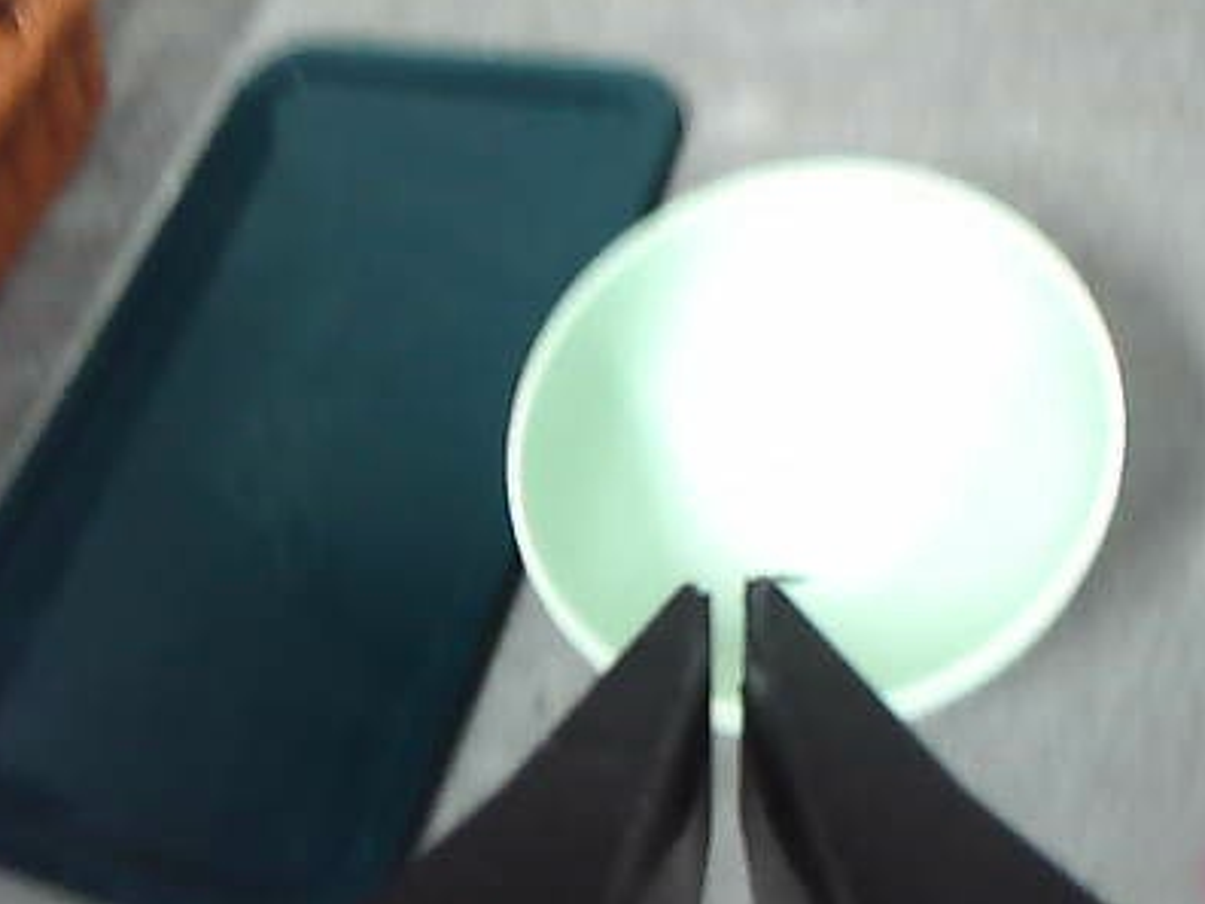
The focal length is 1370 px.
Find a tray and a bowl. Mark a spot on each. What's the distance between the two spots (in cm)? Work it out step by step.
Tray: pixel (272, 573), depth ≈ 37.2 cm
Bowl: pixel (820, 424), depth ≈ 36.4 cm
Gap across the image ≈ 15.3 cm
Depth gap = 37.2 - 36.4 = 0.8 cm
Distance = sqrt(gap across the image^2 + depth gap^2) = sqrt(15.3^2 + 0.8^2) = 15.3 cm
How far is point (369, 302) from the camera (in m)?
0.413
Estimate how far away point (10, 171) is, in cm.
43.6
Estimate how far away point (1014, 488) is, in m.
0.335
